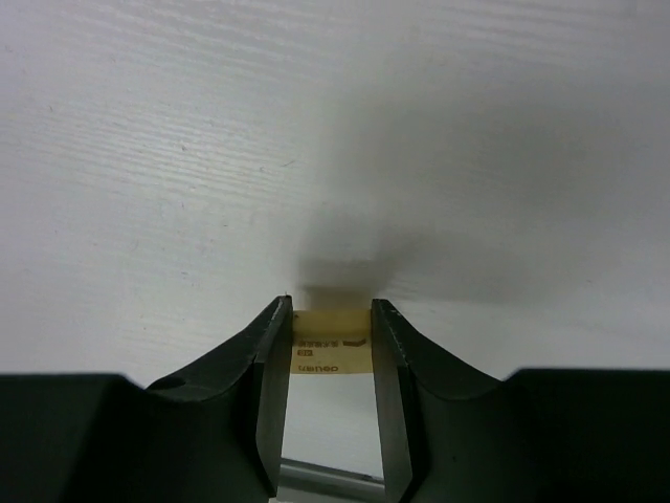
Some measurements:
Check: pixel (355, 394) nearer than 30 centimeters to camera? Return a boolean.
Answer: true
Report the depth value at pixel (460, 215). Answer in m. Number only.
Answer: 0.131
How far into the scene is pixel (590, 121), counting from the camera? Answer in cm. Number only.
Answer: 11.2
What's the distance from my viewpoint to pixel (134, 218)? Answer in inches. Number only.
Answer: 5.7
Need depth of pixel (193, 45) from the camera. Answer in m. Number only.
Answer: 0.113
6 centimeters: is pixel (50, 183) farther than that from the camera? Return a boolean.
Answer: true
